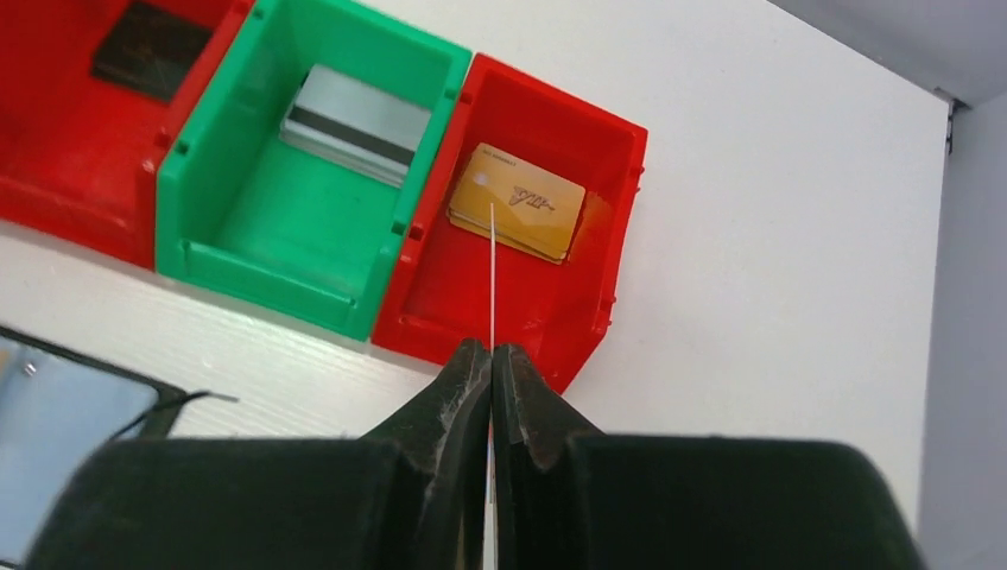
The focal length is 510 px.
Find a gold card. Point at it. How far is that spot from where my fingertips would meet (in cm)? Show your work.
Where the fingertips would meet: pixel (490, 346), depth ≈ 14.9 cm
Gold card: pixel (536, 198), depth ≈ 36.4 cm
Ahead = object depth - fingertip depth = 36.4 - 14.9 = 21.5 cm
Right of the fingertips ≈ 2.9 cm
Down from the fingertips ≈ -7.8 cm
Straight-line distance = sqrt(ahead^2 + right^2 + down^2) = sqrt(21.5^2 + 2.9^2 + (-7.8)^2) = 23.1 cm
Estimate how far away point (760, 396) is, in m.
0.391
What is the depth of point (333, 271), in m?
0.331
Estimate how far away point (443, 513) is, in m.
0.050
